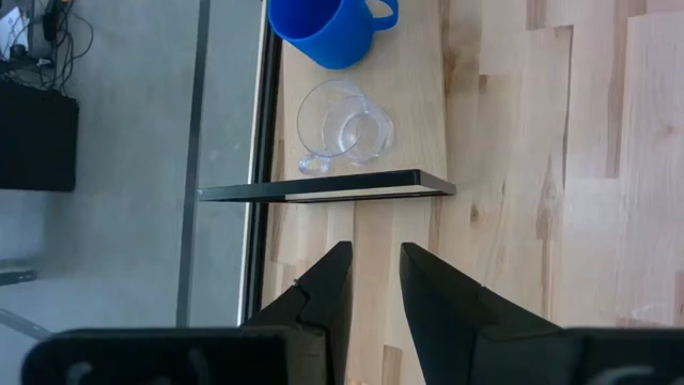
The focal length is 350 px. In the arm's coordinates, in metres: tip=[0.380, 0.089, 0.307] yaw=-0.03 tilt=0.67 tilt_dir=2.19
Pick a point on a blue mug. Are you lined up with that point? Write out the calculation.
Blue mug: at (328, 27)
Spot straight below the gripper: (474, 254)
Offset right in the picture ≈ -0.098 m
Offset up in the picture ≈ 0.204 m
Picture right, in the arm's axes = (cos(yaw), sin(yaw)) = (cos(-0.03), sin(-0.03)) = (1.000, -0.030)
Picture up, in the arm's axes = (-sin(yaw), cos(yaw)) = (0.030, 1.000)
Move = offset right × picture right + offset up × picture up = -0.098 × (1.000, -0.030) + 0.204 × (0.030, 1.000) = (-0.092, 0.207) m
New position = tip + move = (0.380, 0.089) + (-0.092, 0.207) = (0.288, 0.296) m
Length of the move = √((-0.092)² + 0.207²) = 0.227 m
Lined up (within 0.02 m)? 0.227 ≥ 0.02, so no
